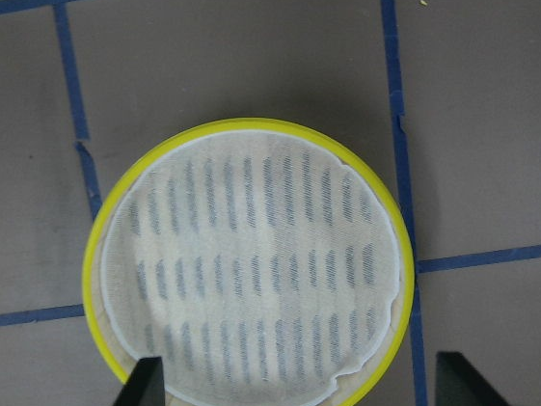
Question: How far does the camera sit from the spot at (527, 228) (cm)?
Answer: 34.7 cm

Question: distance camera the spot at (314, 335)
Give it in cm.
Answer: 33.9 cm

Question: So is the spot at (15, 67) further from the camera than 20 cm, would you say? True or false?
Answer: true

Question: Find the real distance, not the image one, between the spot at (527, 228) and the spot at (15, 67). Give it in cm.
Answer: 40.6 cm

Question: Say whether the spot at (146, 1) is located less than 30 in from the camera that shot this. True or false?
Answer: true

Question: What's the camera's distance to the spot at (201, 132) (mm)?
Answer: 292 mm

